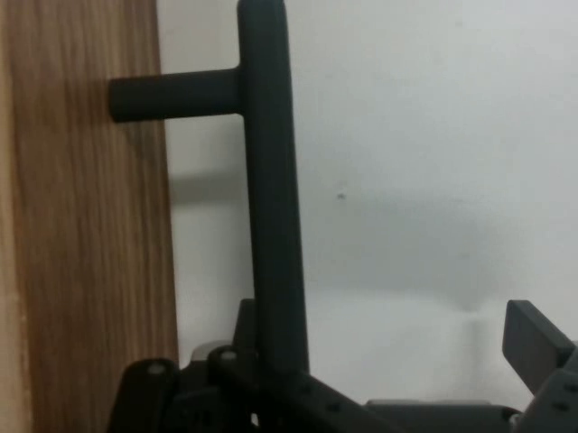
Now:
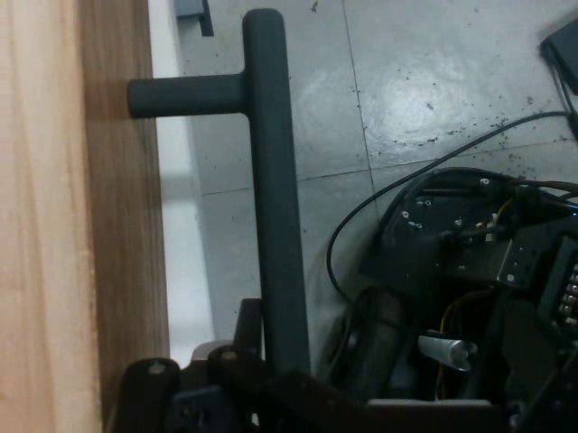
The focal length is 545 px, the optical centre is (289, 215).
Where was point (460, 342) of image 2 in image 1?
out of view
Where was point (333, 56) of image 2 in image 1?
out of view
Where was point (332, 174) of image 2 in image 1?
out of view
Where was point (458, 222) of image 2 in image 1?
out of view
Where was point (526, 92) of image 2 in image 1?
out of view
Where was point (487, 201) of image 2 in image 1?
out of view
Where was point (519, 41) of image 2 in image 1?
out of view
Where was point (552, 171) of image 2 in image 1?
out of view
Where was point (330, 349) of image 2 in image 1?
out of view
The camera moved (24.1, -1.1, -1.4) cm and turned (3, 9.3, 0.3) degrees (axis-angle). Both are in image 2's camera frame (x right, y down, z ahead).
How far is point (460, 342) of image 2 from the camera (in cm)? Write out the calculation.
In image 1: out of view, so can't triangulate
Depth by eye ≈ 59.0 cm
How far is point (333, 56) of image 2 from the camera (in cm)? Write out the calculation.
In image 1: out of view, so can't triangulate
Depth by eye ≈ 85.3 cm
